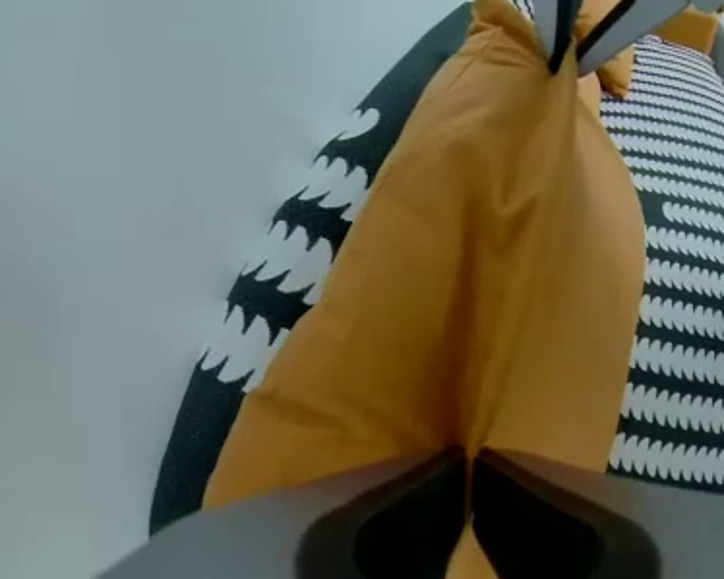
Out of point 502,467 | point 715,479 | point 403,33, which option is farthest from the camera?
point 403,33

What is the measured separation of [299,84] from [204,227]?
0.140 meters

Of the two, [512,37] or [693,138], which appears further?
[693,138]

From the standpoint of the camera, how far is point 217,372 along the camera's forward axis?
20.0cm

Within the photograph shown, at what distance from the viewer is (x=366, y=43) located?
272mm

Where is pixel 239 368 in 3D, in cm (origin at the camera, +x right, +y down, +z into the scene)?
(-8.3, 5.1, 19.7)

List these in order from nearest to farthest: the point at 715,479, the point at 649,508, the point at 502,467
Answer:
the point at 649,508, the point at 502,467, the point at 715,479

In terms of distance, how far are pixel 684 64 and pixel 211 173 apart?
1190 millimetres

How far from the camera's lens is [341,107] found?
0.891ft

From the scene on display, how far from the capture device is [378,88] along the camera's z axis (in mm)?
278

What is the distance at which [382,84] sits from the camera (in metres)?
0.279

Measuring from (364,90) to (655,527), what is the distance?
36.9 cm

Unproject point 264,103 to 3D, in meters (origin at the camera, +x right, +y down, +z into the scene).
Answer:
(-0.083, -0.141, 0.216)

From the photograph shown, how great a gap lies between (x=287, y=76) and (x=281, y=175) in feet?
0.269

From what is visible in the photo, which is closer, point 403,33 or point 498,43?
point 498,43

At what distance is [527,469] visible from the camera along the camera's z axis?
0.230 ft

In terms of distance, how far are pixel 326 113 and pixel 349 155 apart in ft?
0.193

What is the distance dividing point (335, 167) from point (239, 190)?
7.7 centimetres

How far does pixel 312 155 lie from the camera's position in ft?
0.854

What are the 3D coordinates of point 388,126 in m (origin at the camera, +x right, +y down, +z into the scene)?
(0.017, -0.148, 0.253)

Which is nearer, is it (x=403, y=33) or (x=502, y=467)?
(x=502, y=467)

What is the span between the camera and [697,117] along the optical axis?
1.067ft

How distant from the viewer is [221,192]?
21.0cm
